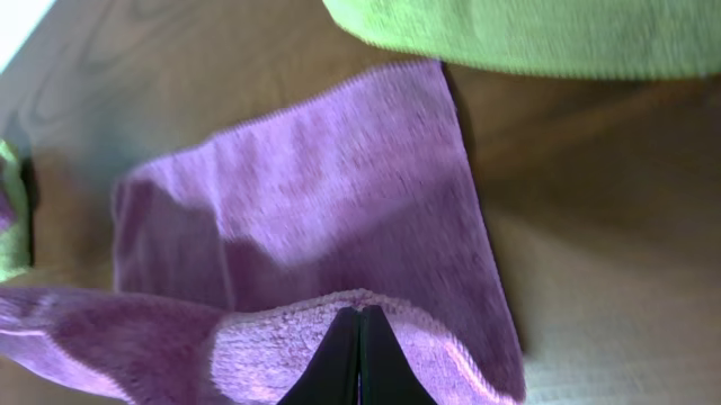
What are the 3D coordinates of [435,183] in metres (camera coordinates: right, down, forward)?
(0.036, -0.008, 0.167)

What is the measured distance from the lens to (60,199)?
1.163ft

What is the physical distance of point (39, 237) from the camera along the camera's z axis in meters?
0.373

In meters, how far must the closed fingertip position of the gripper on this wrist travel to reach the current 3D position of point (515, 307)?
0.085

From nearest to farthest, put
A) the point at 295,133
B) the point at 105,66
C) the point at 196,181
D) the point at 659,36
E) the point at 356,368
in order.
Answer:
the point at 356,368
the point at 659,36
the point at 295,133
the point at 196,181
the point at 105,66

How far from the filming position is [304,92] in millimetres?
208

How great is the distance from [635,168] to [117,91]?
0.364 metres

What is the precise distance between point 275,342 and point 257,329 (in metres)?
0.011

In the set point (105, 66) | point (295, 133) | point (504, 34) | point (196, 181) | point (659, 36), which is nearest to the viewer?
point (659, 36)

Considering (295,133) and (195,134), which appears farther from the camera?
(195,134)

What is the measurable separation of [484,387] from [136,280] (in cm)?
25.9

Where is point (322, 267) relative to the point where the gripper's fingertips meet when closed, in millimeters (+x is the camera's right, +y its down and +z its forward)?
(-18, 0, 100)

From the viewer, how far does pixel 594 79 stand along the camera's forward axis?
138 mm

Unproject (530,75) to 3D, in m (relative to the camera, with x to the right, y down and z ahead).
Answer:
(0.071, -0.052, 0.150)

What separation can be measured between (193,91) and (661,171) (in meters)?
0.268

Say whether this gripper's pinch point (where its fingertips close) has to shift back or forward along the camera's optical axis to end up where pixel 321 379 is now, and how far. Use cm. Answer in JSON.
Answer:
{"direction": "back", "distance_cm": 3.6}

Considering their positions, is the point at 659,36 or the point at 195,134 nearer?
the point at 659,36

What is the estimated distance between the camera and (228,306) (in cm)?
22.7

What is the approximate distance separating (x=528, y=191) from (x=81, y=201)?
0.372 metres

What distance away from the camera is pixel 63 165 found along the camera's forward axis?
35.4 cm

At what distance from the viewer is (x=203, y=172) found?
0.807ft

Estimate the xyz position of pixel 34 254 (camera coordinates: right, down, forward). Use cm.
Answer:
(-33.7, 5.6, 37.8)

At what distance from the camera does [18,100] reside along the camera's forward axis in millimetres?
418

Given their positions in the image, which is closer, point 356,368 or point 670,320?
point 356,368

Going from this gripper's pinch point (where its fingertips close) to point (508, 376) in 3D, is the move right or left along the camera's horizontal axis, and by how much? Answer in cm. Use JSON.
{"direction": "right", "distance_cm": 6.1}

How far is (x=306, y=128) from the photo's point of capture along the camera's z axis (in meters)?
0.204

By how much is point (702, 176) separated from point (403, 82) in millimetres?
118
